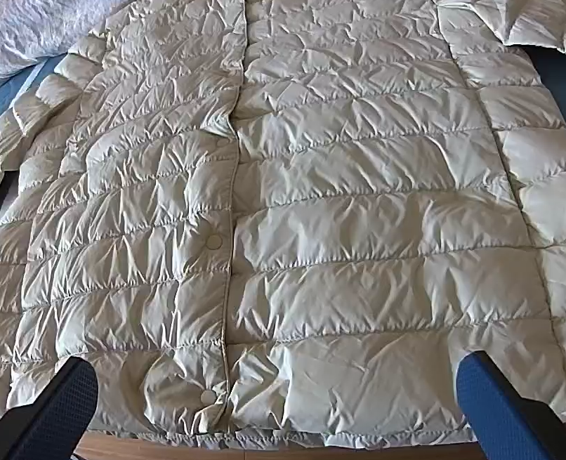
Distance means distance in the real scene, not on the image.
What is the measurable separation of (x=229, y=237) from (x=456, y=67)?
0.811ft

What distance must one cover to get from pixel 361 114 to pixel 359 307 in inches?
6.40

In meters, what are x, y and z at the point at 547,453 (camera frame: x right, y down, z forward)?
(0.052, 0.044, 0.064)

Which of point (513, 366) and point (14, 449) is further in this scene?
point (513, 366)

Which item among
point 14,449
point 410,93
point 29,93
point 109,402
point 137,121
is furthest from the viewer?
point 29,93

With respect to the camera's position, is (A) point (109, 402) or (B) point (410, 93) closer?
(A) point (109, 402)

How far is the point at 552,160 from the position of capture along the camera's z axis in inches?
10.38

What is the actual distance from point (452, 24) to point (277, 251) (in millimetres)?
291

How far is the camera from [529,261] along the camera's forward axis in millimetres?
243

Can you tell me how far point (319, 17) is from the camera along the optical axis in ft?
1.402

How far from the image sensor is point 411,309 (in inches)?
9.83

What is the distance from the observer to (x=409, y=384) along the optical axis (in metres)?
0.222

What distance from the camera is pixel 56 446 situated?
3.24 inches

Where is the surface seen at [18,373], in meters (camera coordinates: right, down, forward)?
(-0.217, 0.117, 0.291)

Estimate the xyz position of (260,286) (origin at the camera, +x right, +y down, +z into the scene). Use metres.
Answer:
(-0.015, 0.038, 0.287)

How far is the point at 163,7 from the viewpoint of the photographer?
0.510 m

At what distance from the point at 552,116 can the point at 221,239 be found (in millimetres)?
279

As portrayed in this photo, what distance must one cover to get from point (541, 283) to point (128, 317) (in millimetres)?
287

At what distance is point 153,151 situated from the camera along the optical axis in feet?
1.245

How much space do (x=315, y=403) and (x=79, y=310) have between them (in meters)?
0.206

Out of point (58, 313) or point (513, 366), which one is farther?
point (58, 313)

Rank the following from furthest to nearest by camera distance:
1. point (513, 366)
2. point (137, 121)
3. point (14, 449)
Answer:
point (137, 121), point (513, 366), point (14, 449)

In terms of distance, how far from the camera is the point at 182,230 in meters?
0.324
